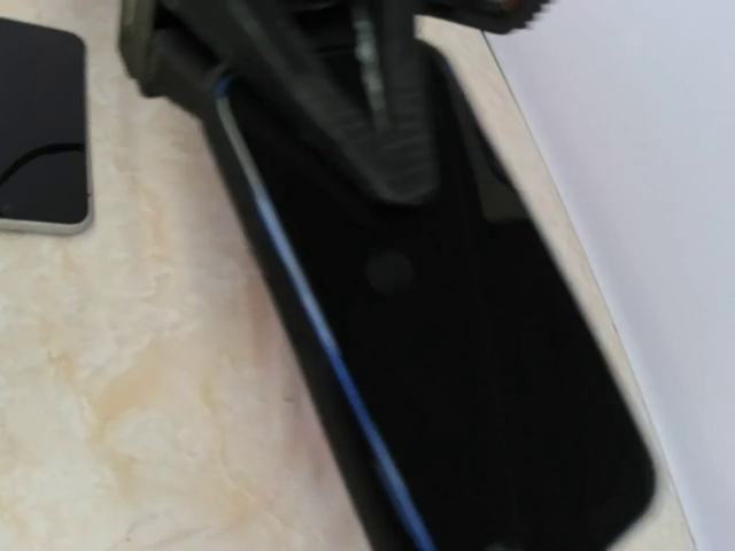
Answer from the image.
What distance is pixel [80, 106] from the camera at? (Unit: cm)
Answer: 30.9 centimeters
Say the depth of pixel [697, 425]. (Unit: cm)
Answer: 53.9 centimeters
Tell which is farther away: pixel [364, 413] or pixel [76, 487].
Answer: pixel [76, 487]
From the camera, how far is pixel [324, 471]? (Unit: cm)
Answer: 30.8 centimeters
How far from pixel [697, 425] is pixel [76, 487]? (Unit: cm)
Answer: 56.2 centimeters
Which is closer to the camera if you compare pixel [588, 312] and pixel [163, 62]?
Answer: pixel [163, 62]
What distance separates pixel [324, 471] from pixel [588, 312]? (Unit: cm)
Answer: 36.3 centimeters
